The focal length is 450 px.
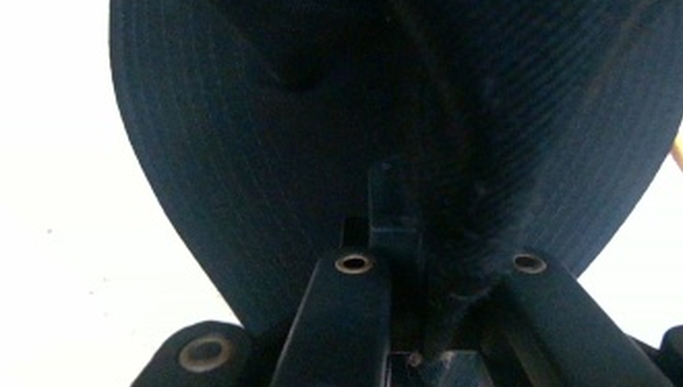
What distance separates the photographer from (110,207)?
0.193 m

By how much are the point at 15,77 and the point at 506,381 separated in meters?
0.220

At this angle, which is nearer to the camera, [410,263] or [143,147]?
[410,263]

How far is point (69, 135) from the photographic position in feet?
0.638

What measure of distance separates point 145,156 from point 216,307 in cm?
6.7

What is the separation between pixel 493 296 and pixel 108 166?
173 millimetres

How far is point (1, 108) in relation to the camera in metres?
0.196

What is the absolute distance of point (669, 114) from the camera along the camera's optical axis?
174 millimetres

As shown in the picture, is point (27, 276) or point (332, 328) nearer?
point (332, 328)

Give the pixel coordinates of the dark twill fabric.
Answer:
(369, 85)

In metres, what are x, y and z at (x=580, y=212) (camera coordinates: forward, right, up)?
(0.175, 0.097, -0.008)

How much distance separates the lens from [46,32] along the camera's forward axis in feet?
0.639

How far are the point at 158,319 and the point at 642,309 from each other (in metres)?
0.203

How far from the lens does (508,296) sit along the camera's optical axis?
7.0cm

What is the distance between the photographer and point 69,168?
0.638 feet

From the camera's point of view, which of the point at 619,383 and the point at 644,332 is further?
the point at 644,332

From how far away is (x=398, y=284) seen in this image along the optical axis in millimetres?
85

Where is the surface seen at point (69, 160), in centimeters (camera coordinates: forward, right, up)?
(19.4, -11.3, 1.4)
